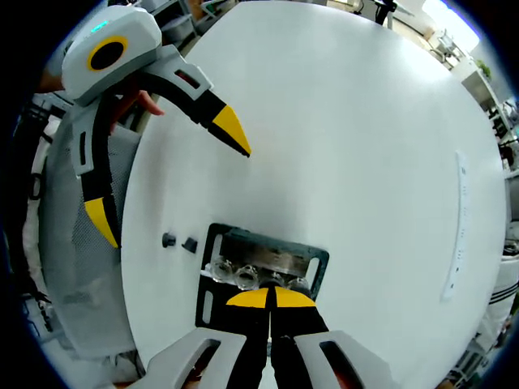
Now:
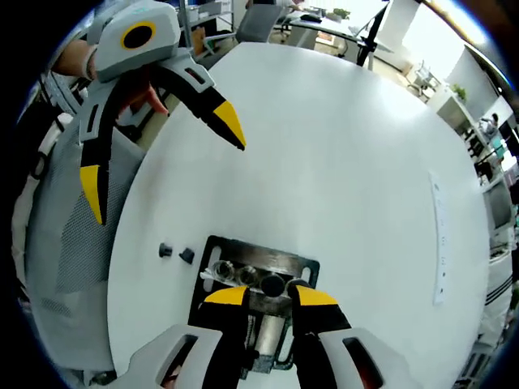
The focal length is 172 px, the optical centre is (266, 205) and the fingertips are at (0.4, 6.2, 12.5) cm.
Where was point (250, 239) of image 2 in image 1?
[255, 228]
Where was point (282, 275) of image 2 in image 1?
[285, 274]
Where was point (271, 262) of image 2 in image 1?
[273, 261]
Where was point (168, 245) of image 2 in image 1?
[171, 235]
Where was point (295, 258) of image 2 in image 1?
[300, 255]
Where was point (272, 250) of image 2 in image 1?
[275, 245]
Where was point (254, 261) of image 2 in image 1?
[255, 260]
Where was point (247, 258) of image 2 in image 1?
[248, 256]
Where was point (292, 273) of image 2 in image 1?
[295, 273]
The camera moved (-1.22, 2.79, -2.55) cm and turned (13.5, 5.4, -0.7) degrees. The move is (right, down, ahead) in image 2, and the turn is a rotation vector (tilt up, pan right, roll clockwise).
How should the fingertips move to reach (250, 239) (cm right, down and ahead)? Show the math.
Match in image 1: (255, 228)
Lens distortion: small
Without the rotation = (255, 228) rotated by (-13.5, -5.4, 0.7) degrees = (237, 272)
Disparity in y = 272 - 239 = 33 px
Pixels from centre = 272 - 205 = 67 px
Depth = (focal length * move down - pixels from centre * move ahead) / disparity = (172 * 2.79 - 67 * (-2.55)) / 33 = (479.88 - (-170.85)) / 33 = 650.73 / 33 = 19.7 cm
Right of the camera = (x - centre x) * depth / focal length = (250 - 266) * 19.7 / 172 = -1.8 cm
Down from the camera = (y - centre y) * depth / focal length = (239 - 205) * 19.7 / 172 = 3.9 cm
Offset = (right, down, depth) - fingertips = (-1.8, 3.9, 19.7) - (0.4, 6.2, 12.5) = (-2.2, -2.3, 7.2) cm
Would closing now pinch that exact spot? no
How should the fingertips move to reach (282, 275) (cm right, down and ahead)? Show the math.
Match in image 1: (285, 274)
Lens distortion: small
Without the rotation = (285, 274) rotated by (-13.5, -5.4, 0.7) degrees = (269, 327)
Disparity in y = 327 - 275 = 52 px
Pixels from centre = 327 - 205 = 122 px
Depth = (focal length * move down - pixels from centre * move ahead) / disparity = (172 * 2.79 - 122 * (-2.55)) / 52 = (479.88 - (-311.1)) / 52 = 790.98 / 52 = 15.2 cm
Right of the camera: about 1.5 cm
Down from the camera: about 6.7 cm
Offset = (right, down, depth) - fingertips = (1.5, 6.7, 15.2) - (0.4, 6.2, 12.5) = (1.1, 0.5, 2.7) cm
Would closing now pinch that exact spot? no
